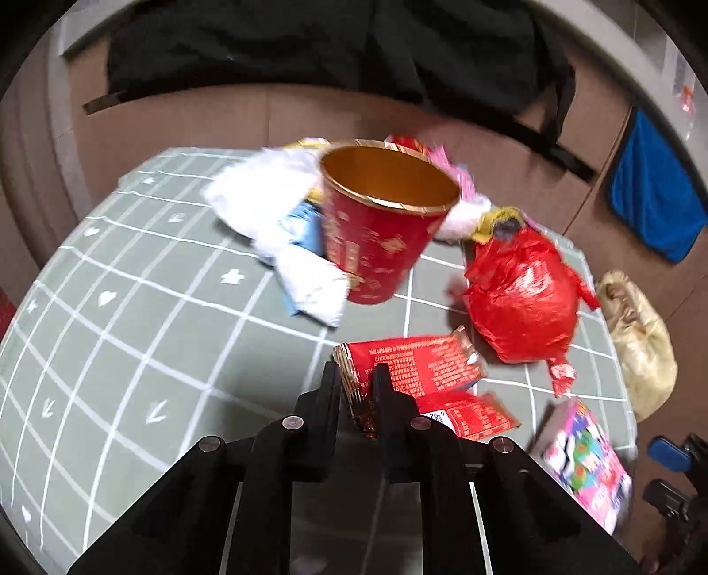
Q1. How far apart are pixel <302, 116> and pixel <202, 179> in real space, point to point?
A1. ~0.138 meters

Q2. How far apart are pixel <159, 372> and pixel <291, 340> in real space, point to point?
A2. ~0.081 meters

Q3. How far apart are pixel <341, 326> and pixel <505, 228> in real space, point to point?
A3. ~0.155 meters

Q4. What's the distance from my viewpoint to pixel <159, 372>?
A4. ~0.119 meters

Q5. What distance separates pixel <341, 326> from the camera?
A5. ~0.161 meters

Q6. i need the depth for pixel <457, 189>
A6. ~0.128 meters

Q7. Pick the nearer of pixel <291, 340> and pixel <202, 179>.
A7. Pixel <291, 340>

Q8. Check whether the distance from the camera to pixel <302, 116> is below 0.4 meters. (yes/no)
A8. Yes

